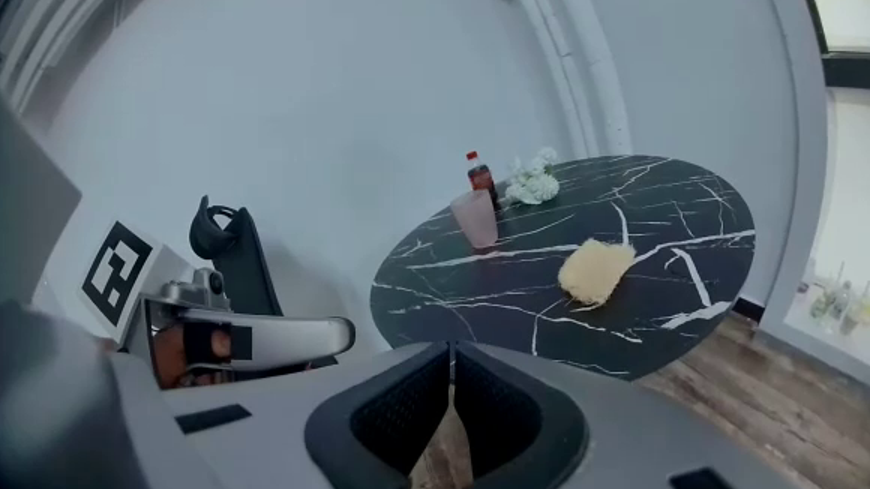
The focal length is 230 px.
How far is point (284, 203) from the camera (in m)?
0.812
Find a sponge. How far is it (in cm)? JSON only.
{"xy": [594, 269], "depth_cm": 22.5}
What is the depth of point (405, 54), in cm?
81.5
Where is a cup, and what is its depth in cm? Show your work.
Location: (474, 215)
Edge pixels: (461, 228), (494, 211)
Apparent span = √((494 - 461)² + (228 - 211)²) = 37 px
Physical span ≈ 6.9 cm
Distance = focal length · physical span / apparent span = 230 · 6.9 / 37 = 42.9 cm
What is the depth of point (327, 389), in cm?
5.4
